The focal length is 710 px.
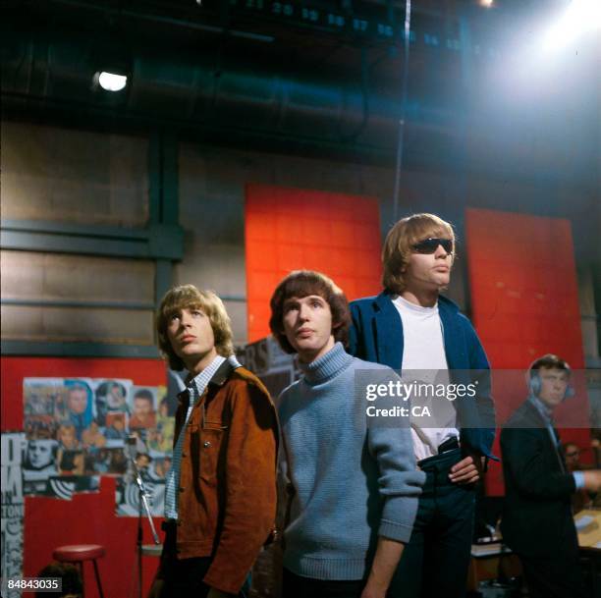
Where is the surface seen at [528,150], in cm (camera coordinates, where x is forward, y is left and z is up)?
(242, -78, 51)

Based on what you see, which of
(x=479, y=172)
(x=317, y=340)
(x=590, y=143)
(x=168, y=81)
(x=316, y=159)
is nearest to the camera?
(x=317, y=340)

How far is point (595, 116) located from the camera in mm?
2100

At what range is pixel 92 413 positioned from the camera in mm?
3895

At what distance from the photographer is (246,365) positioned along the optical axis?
3.17m

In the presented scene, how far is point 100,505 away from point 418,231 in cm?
283

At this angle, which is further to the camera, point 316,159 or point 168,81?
point 316,159

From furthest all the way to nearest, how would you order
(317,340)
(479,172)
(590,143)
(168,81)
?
(168,81) → (479,172) → (590,143) → (317,340)

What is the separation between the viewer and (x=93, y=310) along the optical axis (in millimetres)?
4027

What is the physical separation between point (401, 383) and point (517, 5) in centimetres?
173

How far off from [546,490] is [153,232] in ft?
9.83

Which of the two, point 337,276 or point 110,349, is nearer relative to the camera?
point 337,276

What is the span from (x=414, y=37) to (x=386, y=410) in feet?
8.94

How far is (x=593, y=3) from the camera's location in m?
2.04

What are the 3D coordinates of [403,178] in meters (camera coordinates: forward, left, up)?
(3.37, -0.49, 0.57)

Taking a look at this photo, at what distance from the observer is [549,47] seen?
2.20 meters

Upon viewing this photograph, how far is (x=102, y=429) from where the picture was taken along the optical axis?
3885 mm

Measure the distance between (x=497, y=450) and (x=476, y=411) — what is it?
8.2 inches

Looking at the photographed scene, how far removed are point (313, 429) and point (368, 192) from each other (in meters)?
2.51

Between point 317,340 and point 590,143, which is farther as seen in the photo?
point 590,143

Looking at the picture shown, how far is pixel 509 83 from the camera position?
258 centimetres

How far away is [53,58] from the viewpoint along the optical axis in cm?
348

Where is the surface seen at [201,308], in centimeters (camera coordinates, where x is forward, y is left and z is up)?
(176, 25, -2)
